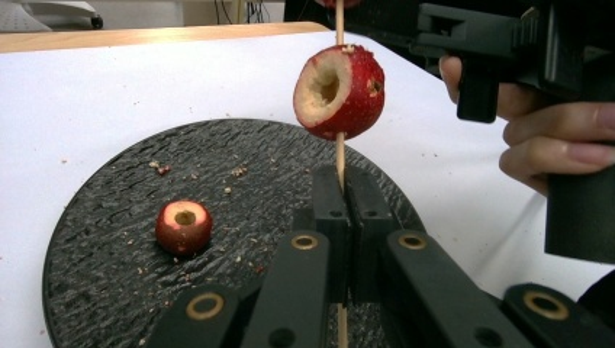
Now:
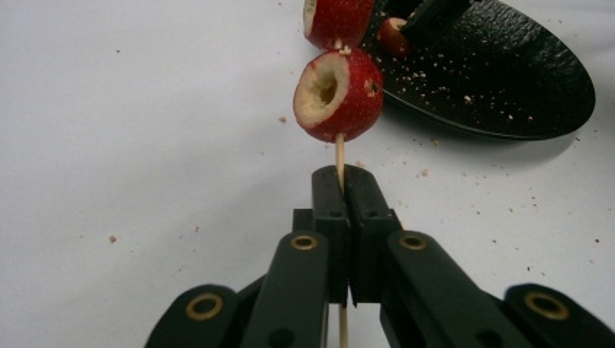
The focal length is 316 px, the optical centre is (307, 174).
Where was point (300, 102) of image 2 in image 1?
moved
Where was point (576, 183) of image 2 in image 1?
out of view
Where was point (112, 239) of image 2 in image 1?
out of view
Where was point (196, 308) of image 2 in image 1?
on the gripper
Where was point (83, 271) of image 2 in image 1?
out of view
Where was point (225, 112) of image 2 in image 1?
out of view
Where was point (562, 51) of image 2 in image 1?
[411, 223]
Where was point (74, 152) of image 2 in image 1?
out of view
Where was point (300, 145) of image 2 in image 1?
out of view
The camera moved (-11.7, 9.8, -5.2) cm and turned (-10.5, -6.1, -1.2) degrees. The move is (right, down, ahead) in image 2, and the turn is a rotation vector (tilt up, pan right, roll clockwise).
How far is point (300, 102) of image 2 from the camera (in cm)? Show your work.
Match in image 1: it moved, so can't triangulate
Estimated depth ≈ 9.7 cm
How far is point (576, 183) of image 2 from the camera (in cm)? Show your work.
Match in image 1: out of view, so can't triangulate
Estimated depth ≈ 19.7 cm
